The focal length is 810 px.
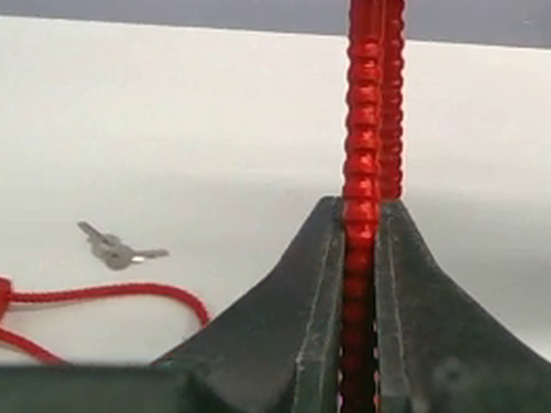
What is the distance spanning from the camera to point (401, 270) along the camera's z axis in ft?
0.352

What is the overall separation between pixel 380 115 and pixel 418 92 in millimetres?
445

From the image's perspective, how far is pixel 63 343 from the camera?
1.401 feet

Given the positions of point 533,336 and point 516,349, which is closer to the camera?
point 516,349

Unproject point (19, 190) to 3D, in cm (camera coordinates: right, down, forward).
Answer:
(-15.0, -1.1, 50.6)

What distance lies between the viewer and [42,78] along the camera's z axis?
1.918 feet

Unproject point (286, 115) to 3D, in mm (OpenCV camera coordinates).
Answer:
(8, -61, 546)

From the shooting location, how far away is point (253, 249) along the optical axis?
0.464 m

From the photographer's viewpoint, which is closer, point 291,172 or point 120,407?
point 120,407

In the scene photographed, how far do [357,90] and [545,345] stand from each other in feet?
1.063

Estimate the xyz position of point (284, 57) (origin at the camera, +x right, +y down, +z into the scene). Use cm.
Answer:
(0.7, -11.0, 59.2)

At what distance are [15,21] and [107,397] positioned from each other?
0.650m

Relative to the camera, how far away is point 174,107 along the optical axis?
1.825 feet

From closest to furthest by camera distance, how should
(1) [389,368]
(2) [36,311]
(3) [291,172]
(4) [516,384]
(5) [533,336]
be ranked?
(4) [516,384], (1) [389,368], (5) [533,336], (2) [36,311], (3) [291,172]

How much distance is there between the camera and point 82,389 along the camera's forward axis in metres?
0.036

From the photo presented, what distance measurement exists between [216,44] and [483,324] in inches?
21.29

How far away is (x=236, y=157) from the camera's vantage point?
51.9 centimetres

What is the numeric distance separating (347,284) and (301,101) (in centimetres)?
44.9

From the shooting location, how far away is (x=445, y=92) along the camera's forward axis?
55.6 centimetres

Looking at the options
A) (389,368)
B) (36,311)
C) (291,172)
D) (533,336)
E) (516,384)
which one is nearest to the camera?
(516,384)

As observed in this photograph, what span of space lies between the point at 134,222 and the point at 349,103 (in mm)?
372

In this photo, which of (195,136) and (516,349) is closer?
(516,349)

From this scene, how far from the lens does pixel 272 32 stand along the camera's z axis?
0.677m
